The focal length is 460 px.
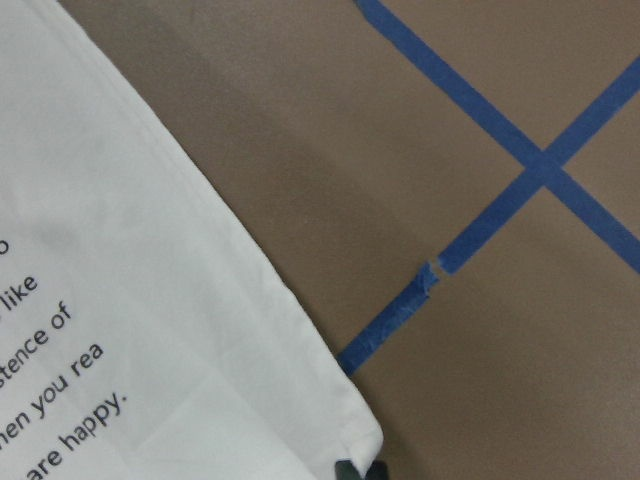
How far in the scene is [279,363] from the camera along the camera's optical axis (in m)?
0.195

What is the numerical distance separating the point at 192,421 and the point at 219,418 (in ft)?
0.041

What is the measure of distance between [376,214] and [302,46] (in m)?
0.083

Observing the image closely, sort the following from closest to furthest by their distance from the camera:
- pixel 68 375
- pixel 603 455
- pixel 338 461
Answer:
pixel 338 461, pixel 603 455, pixel 68 375

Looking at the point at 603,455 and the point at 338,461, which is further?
the point at 603,455

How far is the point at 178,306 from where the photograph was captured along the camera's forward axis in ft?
0.673

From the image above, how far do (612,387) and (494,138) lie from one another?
112 mm

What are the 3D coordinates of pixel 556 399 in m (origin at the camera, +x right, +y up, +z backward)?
(0.096, -0.066, -0.188)

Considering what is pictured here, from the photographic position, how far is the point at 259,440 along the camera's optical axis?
19.6 cm

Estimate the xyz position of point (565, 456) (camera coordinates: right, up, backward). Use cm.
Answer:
(9.9, -8.8, -18.7)

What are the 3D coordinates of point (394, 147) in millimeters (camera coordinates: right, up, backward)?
(32, 40, -201)

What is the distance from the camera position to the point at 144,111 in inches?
8.37

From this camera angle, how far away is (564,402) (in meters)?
0.188

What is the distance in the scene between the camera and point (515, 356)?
0.191m

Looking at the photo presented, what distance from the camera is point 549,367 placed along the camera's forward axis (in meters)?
0.189

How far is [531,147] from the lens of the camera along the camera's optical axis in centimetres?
19.5

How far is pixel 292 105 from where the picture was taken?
8.15 inches

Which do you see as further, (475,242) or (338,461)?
(475,242)

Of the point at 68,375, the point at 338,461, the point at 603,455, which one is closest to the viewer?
the point at 338,461

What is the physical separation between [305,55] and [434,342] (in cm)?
13.8

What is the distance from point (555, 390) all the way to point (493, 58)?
0.142m

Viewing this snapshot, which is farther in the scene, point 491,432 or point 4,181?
point 4,181

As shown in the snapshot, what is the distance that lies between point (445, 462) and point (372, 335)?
6.0 centimetres
